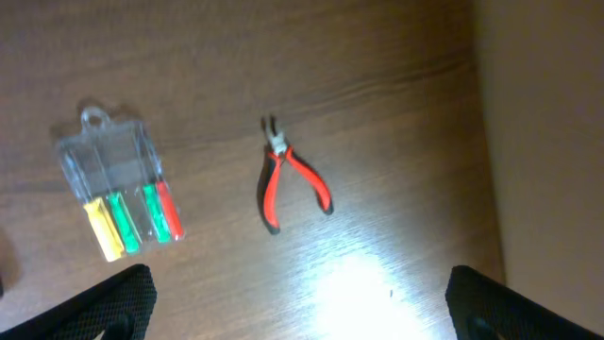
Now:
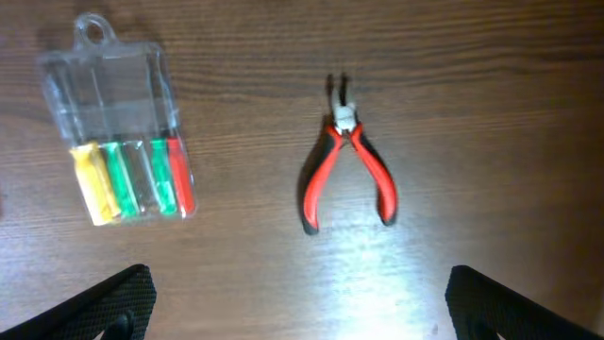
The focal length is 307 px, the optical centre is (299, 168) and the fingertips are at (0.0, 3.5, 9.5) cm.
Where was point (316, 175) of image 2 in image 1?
[268, 189]
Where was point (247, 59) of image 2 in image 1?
[203, 118]
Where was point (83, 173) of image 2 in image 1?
[96, 221]
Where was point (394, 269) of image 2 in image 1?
[344, 250]
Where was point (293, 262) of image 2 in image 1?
[267, 261]
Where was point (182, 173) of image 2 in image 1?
[170, 206]
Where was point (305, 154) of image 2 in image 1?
[257, 176]
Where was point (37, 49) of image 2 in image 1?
[50, 140]
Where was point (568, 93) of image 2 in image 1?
[419, 100]
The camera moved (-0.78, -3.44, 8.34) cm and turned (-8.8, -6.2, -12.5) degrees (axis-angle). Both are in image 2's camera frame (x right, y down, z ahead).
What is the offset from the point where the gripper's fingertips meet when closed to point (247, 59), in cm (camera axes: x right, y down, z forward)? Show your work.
Same point in image 1: (203, 118)
Lens distortion: small
Corrected for the turn = (203, 118) rotated by (8.8, 6.2, 12.5) degrees = (253, 54)
Shift in x = 253 − 247 = 6 px, too small to triangulate
Estimated depth ≈ 19.3 cm
Right of the camera = (x − centre x) × depth / focal length = (247 − 299) × 19.3 / 307 = -3.3 cm
Down from the camera = (y − centre y) × depth / focal length = (59 − 168) × 19.3 / 307 = -6.9 cm
From the fingertips = (right, down, depth) − fingertips = (-3.3, -6.9, 19.3) − (0.0, 3.5, 9.5) = (-3.3, -10.4, 9.8) cm
Is that point where the fingertips would close? no
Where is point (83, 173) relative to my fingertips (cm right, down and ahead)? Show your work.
Same point in image 1: (96, 221)
Lens distortion: small
Corrected for the turn = (96, 221) rotated by (8.8, 6.2, 12.5) degrees = (140, 133)
Shift in x = 140 − 83 = 57 px
Pixels from centre = 140 − 299 = -159 px
Depth = (focal length × move right − pixels from centre × move ahead) / shift = (307 × (-0.78) − (-159) × 8.34) / 57 = (-239.46 − (-1326.06)) / 57 = 1086.6 / 57 = 19.1 cm
Right of the camera ≈ -13.6 cm
Down from the camera ≈ 0.3 cm
From the fingertips = (right, down, depth) − fingertips = (-13.6, 0.3, 19.1) − (0.0, 3.5, 9.5) = (-13.6, -3.2, 9.6) cm
Is that point where the fingertips would close? no
